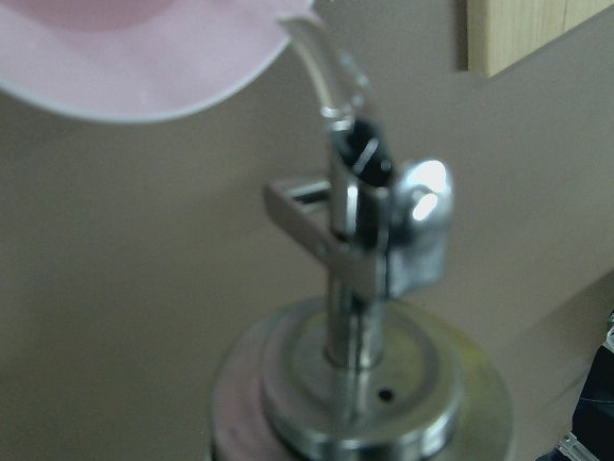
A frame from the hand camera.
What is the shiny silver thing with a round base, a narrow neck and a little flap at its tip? A metal bottle pourer
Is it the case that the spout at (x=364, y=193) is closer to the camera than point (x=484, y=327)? yes
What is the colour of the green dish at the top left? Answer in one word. Pink
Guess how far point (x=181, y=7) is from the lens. Estimated at 0.122 metres.
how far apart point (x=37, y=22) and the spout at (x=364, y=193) approx 0.084 metres
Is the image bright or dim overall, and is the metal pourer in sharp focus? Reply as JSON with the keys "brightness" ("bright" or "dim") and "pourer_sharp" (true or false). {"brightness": "dim", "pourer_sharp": false}
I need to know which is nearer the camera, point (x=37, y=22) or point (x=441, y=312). That would be point (x=37, y=22).
